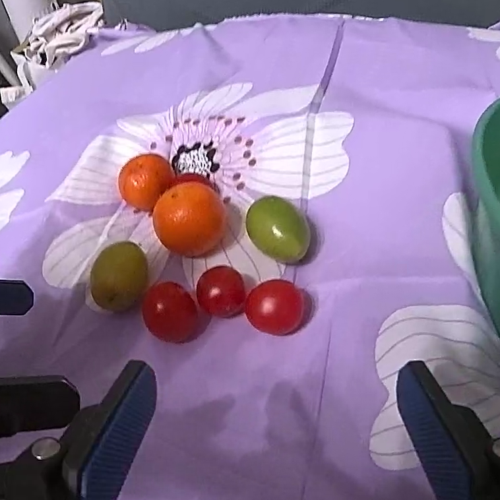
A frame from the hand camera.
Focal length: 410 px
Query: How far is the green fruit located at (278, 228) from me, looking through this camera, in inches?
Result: 8.6
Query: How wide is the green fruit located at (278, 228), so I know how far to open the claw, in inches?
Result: 1.2
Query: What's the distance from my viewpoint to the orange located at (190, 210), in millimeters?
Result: 227
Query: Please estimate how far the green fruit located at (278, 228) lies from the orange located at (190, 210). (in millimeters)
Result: 53
